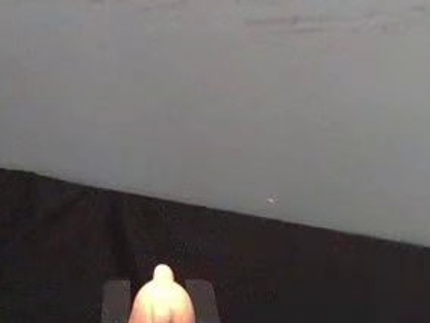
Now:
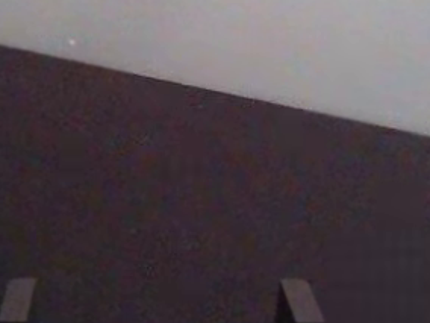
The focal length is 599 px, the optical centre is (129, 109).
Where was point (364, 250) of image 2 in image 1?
out of view
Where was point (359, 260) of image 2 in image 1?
out of view
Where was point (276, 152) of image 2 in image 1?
out of view
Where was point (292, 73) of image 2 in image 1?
out of view
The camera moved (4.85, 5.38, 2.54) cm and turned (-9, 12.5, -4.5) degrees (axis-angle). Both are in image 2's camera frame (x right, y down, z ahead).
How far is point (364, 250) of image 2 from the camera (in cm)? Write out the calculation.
In image 1: out of view, so can't triangulate
Estimated depth ≈ 29.8 cm
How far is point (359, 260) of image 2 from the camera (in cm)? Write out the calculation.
In image 1: out of view, so can't triangulate
Estimated depth ≈ 29.3 cm
